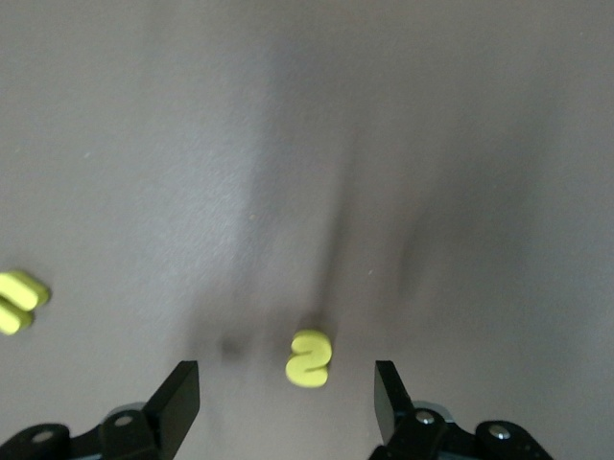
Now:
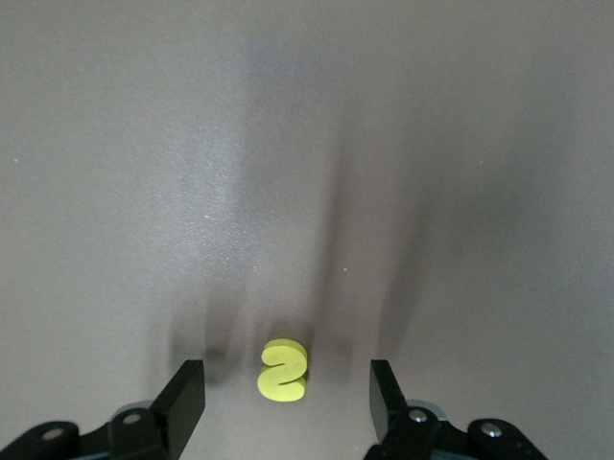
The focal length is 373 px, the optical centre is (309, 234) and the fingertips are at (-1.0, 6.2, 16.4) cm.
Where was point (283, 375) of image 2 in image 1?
[310, 362]
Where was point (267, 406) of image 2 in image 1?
[294, 391]
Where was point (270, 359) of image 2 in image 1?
[299, 347]
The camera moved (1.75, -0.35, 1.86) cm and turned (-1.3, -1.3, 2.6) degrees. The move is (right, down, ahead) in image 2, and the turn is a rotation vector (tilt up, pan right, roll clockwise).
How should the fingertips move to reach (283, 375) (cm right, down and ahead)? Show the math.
Same point in image 1: (310, 362)
Lens distortion: small
With the camera's turn undone = (310, 362) rotated by (1.3, 1.3, -2.6) degrees = (324, 352)
Parallax in x = 324 - 283 = 41 px
Pixels from centre = 324 - 309 = 15 px
Depth = (focal length * move right - pixels from centre * move ahead) / parallax = (373 * 1.75 - 15 * 1.86) / 41 = (652.75 - 27.9) / 41 = 624.85 / 41 = 15.2 cm
Right of the camera = (x - centre x) * depth / focal length = (283 - 309) * 15.2 / 373 = -1.1 cm
Down from the camera = (y - centre y) * depth / focal length = (375 - 234) * 15.2 / 373 = 5.7 cm
From the fingertips = (right, down, depth) - fingertips = (-1.1, 5.7, 15.2) - (-1.0, 6.2, 16.4) = (-0.1, -0.5, -1.2) cm
Would closing now pinch that exact spot? yes
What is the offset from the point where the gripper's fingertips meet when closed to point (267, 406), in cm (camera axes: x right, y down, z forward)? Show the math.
Same point in image 1: (294, 391)
Lens distortion: small
With the camera's turn undone = (294, 391) rotated by (1.3, 1.3, -2.6) degrees = (309, 381)
Parallax in x = 309 - 267 = 42 px
Pixels from centre = 309 - 309 = 0 px
Depth = (focal length * move right - pixels from centre * move ahead) / parallax = (373 * 1.75 - 0 * 1.86) / 42 = (652.75 - 0) / 42 = 652.75 / 42 = 15.5 cm
Right of the camera = (x - centre x) * depth / focal length = (267 - 309) * 15.5 / 373 = -1.7 cm
Down from the camera = (y - centre y) * depth / focal length = (406 - 234) * 15.5 / 373 = 7.1 cm
From the fingertips = (right, down, depth) - fingertips = (-1.7, 7.1, 15.5) - (-1.0, 6.2, 16.4) = (-0.7, 0.9, -0.9) cm
Would closing now pinch that exact spot? yes
